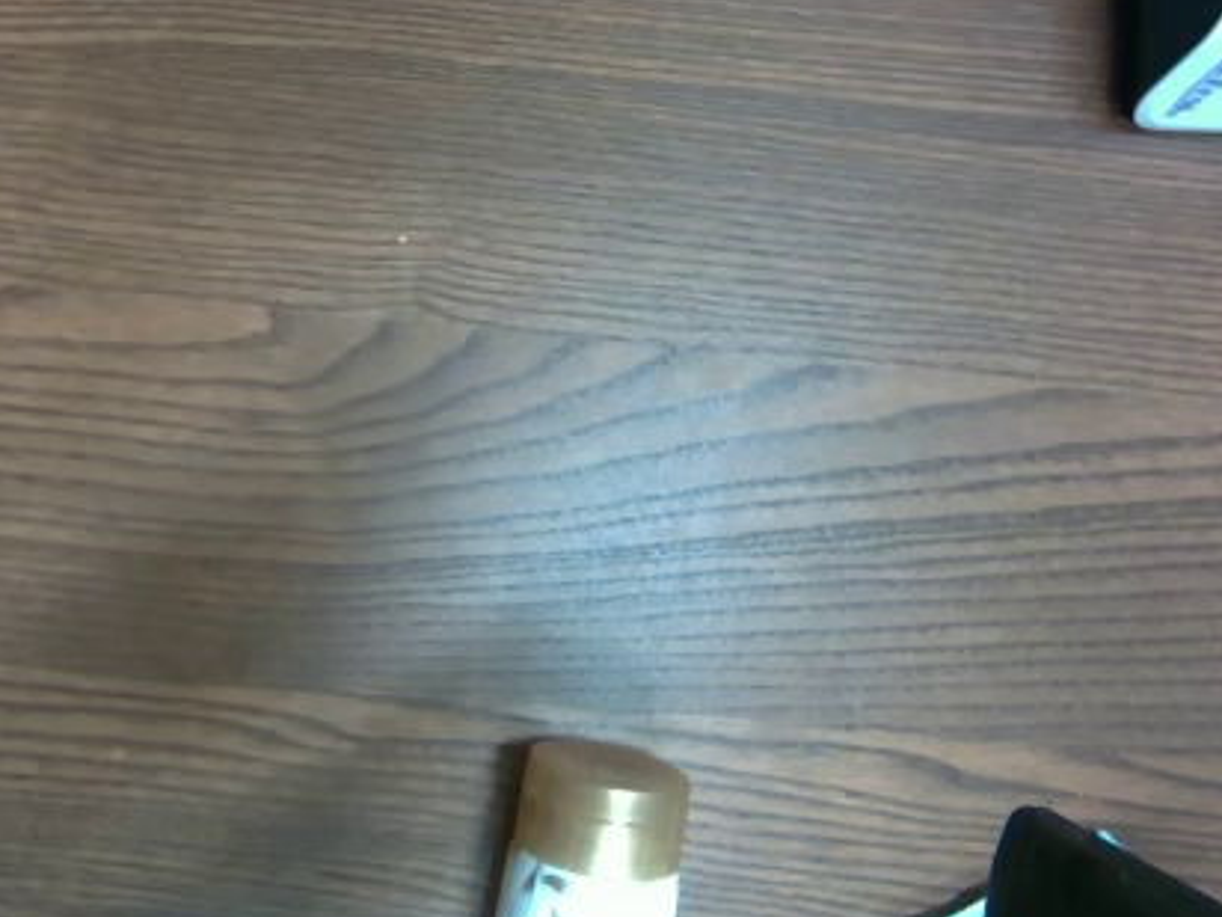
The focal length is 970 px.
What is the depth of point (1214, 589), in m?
0.317
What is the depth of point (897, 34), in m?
0.324
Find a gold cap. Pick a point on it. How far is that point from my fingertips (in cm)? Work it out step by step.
Where the fingertips would meet: at (460, 863), depth ≈ 9.5 cm
Gold cap: at (600, 799), depth ≈ 26.0 cm
Ahead = object depth - fingertip depth = 26.0 - 9.5 = 16.5 cm
Right of the fingertips ≈ 3.6 cm
Down from the fingertips ≈ 4.1 cm
Distance = sqrt(ahead^2 + right^2 + down^2) = sqrt(16.5^2 + 3.6^2 + 4.1^2) = 17.4 cm
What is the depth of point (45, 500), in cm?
30.5
